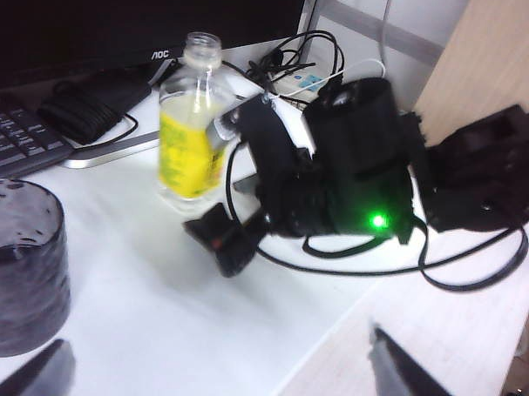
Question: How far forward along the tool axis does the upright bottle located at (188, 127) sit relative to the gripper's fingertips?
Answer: 26.0 centimeters

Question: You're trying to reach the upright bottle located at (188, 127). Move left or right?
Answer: Left

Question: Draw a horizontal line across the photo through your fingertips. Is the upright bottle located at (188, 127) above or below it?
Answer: Above

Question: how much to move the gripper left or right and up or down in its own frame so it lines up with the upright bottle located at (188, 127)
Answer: Left by 5.3 centimeters, down by 4.0 centimeters

